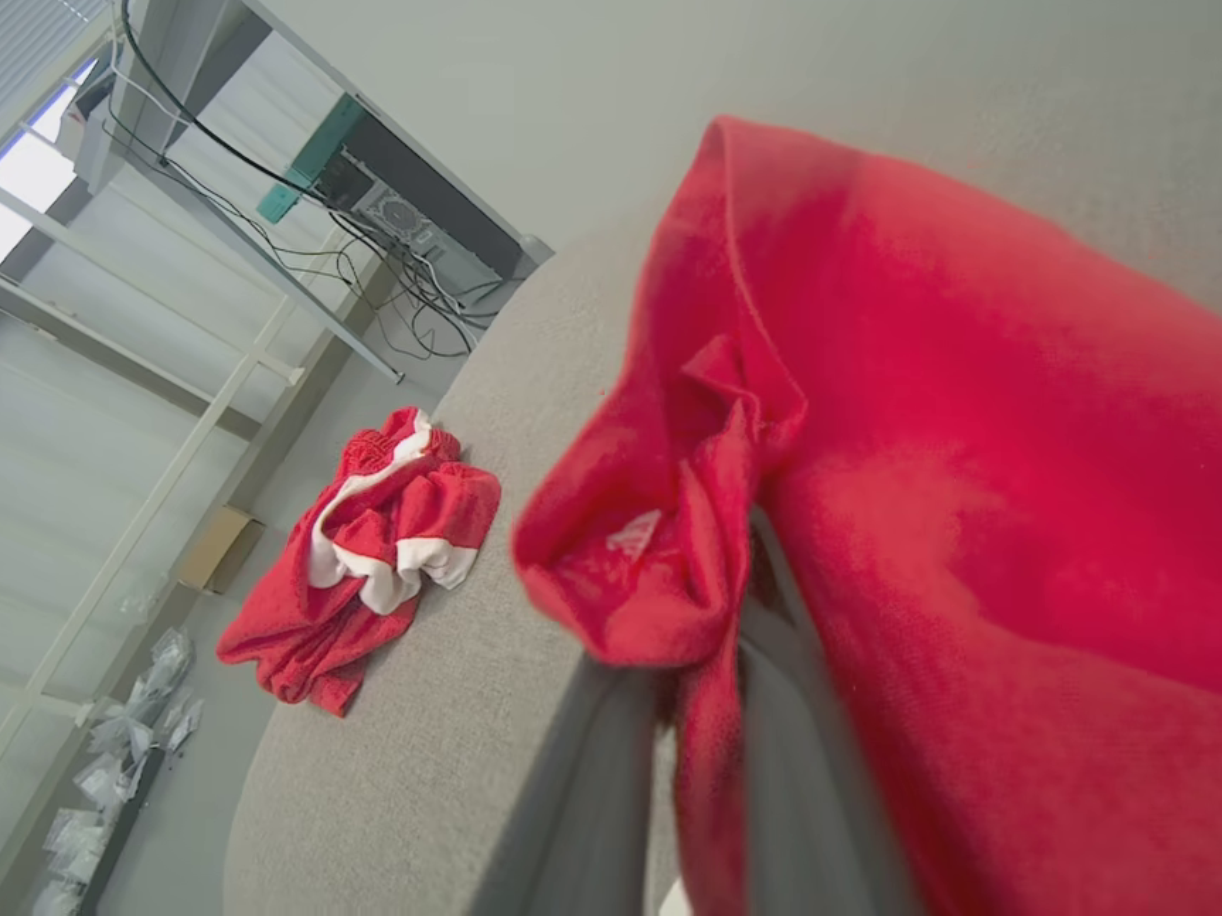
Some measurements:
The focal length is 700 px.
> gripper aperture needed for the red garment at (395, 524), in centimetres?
5.9 centimetres
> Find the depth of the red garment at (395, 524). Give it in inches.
12.1 inches
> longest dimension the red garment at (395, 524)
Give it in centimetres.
14.8 centimetres
